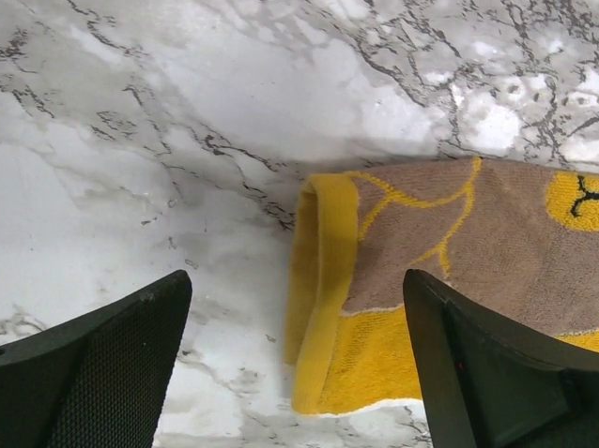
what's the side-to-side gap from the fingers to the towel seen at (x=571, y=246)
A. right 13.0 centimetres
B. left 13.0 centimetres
A
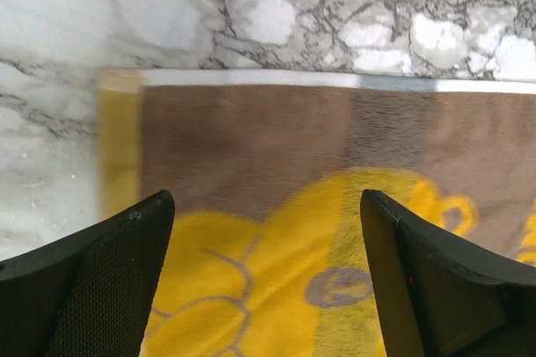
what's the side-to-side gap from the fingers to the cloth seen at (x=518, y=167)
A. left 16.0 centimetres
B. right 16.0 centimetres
B
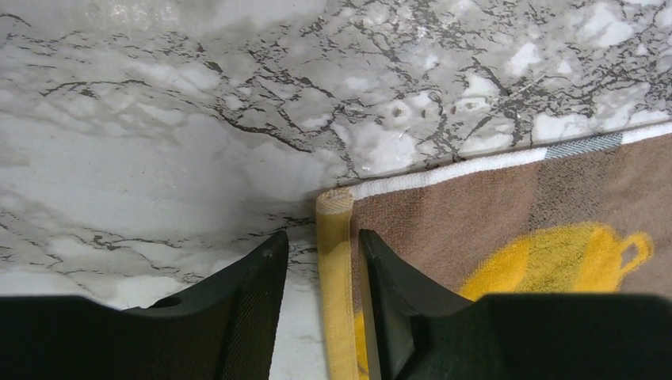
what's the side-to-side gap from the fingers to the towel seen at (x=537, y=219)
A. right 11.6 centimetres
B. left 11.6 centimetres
A
